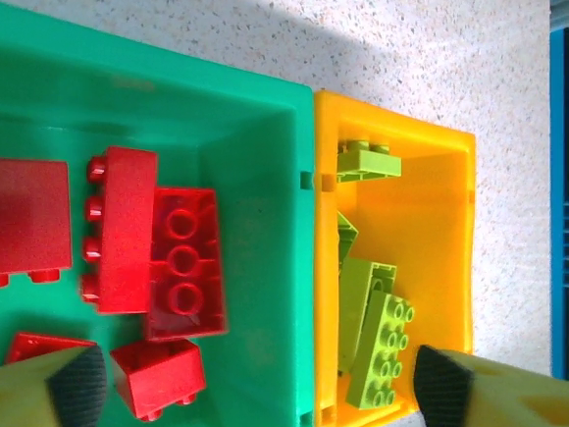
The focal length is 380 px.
**Question:** Between the red lego at (x=14, y=200) and the image centre, which has the smaller pixel x-coordinate, the object or the centre?
**Answer:** The object.

**Question:** Assuming grippers parked at each side edge of the image and the closer one picks things up, will the right gripper pick up the light green lego at (x=376, y=367)?
**Answer:** Yes.

**Question:** To drag the light green lego at (x=376, y=367) toward the centre of the photo, which way should it be pulled, left or right?
**Answer:** Left.

**Question:** Trimming one side off the image so that the red lego at (x=14, y=200) is cut out, which side goes, the left or right?
**Answer:** Left.

